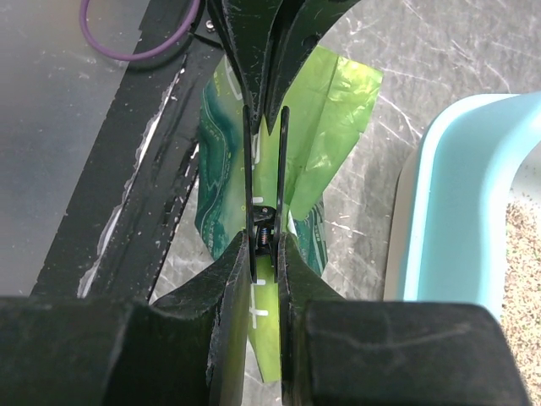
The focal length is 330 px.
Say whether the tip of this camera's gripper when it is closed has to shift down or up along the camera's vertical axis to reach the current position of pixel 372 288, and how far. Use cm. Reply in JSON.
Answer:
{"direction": "down", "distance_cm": 8.5}

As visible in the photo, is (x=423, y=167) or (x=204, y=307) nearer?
(x=204, y=307)

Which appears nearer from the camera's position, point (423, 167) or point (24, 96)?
point (423, 167)

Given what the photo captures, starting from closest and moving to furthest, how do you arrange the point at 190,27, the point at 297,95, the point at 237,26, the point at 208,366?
the point at 208,366, the point at 237,26, the point at 297,95, the point at 190,27

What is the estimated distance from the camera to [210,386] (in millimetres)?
69

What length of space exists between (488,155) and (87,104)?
405 mm

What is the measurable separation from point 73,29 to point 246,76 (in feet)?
1.14

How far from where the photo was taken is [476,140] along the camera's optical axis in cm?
27.6

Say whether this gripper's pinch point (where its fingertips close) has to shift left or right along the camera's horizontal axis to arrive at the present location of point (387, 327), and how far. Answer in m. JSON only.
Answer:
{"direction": "right", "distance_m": 0.016}

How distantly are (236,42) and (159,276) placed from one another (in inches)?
11.71

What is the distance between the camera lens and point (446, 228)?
28.2cm

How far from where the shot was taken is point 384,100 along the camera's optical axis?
16.66 inches

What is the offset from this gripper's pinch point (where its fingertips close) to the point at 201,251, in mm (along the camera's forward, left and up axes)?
(226, 79, -38)

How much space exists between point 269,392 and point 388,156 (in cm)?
31.0

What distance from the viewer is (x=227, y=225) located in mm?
247

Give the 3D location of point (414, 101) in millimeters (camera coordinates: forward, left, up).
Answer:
(428, -178, 129)

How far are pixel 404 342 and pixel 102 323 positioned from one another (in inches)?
1.15

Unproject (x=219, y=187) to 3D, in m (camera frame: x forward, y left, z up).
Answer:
(0.278, 0.048, 0.012)

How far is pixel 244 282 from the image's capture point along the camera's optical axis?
4.36 inches

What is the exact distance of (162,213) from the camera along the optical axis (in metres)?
0.37

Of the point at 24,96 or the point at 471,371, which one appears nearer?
the point at 471,371

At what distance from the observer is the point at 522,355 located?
0.40 m

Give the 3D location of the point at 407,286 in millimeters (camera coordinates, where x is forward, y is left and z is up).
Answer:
(300, -119, -77)

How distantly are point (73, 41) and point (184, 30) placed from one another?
0.420 feet

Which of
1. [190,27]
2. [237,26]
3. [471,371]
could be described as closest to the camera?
[471,371]

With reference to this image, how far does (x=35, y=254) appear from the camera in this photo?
34.9cm

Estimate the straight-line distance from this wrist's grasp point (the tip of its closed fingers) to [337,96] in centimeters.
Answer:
12.2
